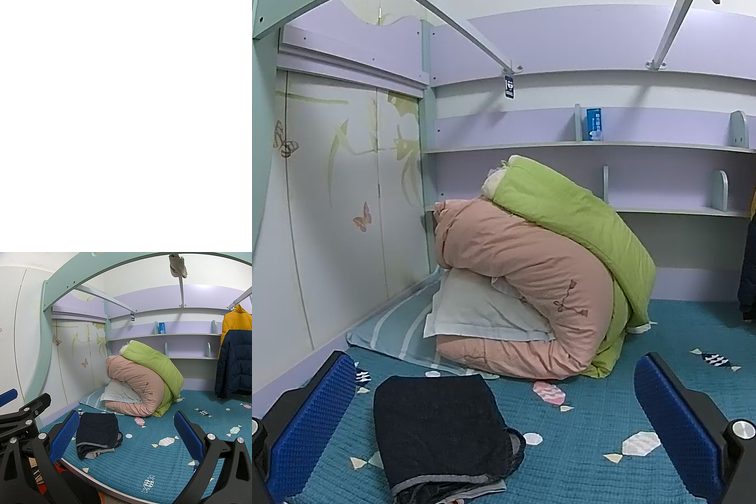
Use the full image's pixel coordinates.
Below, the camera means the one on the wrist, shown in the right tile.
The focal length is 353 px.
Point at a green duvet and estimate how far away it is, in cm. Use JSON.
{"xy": [575, 214], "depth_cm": 96.7}
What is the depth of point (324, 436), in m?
0.089
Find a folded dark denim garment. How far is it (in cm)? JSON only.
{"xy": [437, 437], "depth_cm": 57.0}
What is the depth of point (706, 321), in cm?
110.1
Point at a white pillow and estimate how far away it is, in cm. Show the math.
Position in the image: (478, 311)
Opposite edges: (488, 339), (490, 278)
Span in the image = √((490 − 488)² + (339 − 278)²) = 61 px
Physical span ≈ 16.5 cm
Distance from the camera = focal length × physical span / span in the image = 353 × 16.5 / 61 = 95.5 cm
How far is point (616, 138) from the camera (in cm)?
123.1
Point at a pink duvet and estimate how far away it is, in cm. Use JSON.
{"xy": [529, 288], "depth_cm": 88.1}
